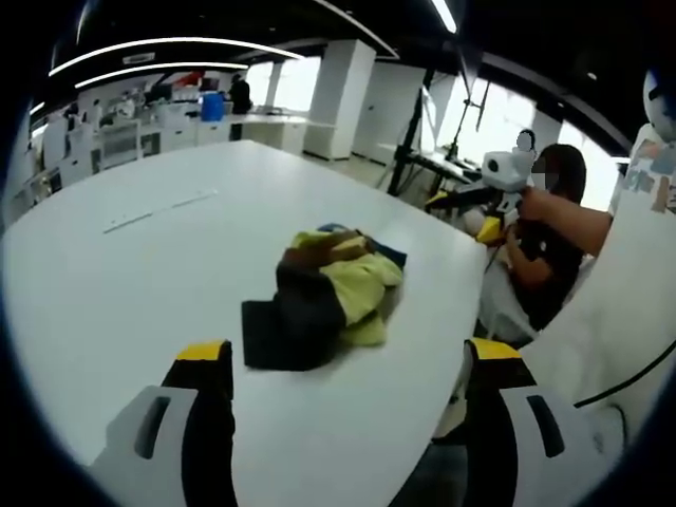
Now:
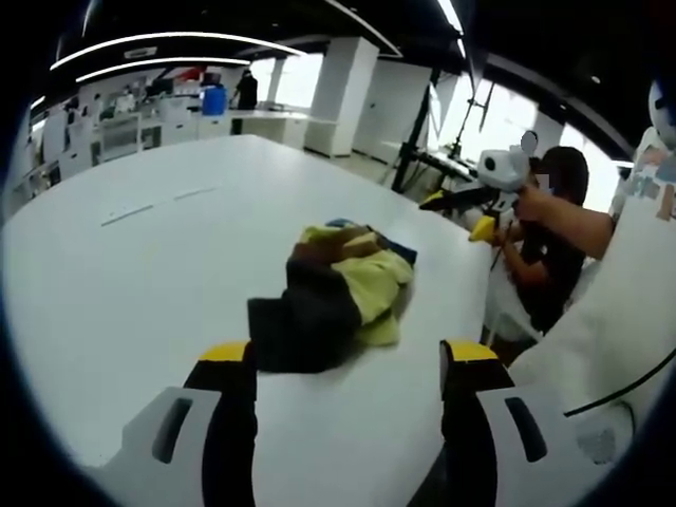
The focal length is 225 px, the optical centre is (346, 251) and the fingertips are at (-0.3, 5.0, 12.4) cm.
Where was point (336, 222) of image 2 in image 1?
[327, 227]
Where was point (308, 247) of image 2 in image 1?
[298, 252]
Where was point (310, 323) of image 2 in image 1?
[299, 324]
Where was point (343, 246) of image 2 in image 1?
[331, 250]
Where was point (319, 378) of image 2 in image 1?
[307, 376]
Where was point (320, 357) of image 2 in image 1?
[311, 356]
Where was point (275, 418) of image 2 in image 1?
[264, 414]
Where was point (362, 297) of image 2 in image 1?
[348, 299]
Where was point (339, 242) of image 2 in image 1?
[328, 246]
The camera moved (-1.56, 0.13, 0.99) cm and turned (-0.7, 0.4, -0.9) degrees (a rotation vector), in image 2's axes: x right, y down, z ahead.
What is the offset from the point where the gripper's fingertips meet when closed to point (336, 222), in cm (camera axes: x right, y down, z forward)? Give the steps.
In image 1: (327, 227)
Lens distortion: small
With the camera's turn undone = (327, 227) rotated by (0.7, -0.4, 0.9) degrees = (326, 224)
Shift in x = 326 − 336 = -10 px
Pixels from centre = 326 − 346 = -20 px
Depth = (focal length × move right − pixels from centre × move ahead) ÷ shift = (225 × (-1.56) − (-20) × 0.99) ÷ (-10) = (-351 − (-19.8)) ÷ (-10) = -331.2 ÷ (-10) = 33.1 cm
Right of the camera = (x − centre x) × depth ÷ focal length = (336 − 346) × 33.1 ÷ 225 = -1.5 cm
Down from the camera = (y − centre y) × depth ÷ focal length = (222 − 251) × 33.1 ÷ 225 = -4.3 cm
Offset = (right, down, depth) − fingertips = (-1.5, -4.3, 33.1) − (-0.3, 5.0, 12.4) = (-1.2, -9.3, 20.7) cm
Between the fingers? no
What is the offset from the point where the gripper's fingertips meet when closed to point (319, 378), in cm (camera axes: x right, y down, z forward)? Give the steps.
In image 1: (307, 376)
Lens distortion: too large to triangulate
Depth by eye ≈ 18.0 cm
Right of the camera ≈ -2.5 cm
Down from the camera ≈ 11.6 cm
Offset = (right, down, depth) − fingertips = (-2.5, 11.6, 18.0) − (-0.3, 5.0, 12.4) = (-2.2, 6.6, 5.6) cm
Between the fingers? no
